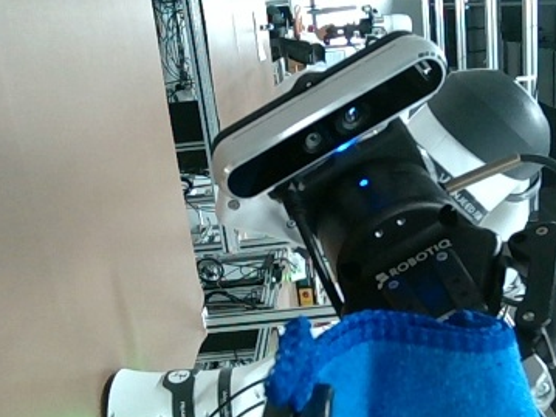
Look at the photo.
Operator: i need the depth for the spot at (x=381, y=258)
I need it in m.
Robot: 0.271
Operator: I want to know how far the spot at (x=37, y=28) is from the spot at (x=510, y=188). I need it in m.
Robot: 0.800
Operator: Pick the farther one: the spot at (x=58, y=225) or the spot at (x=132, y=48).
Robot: spot at (x=132, y=48)
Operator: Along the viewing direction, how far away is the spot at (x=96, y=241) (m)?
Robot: 1.063
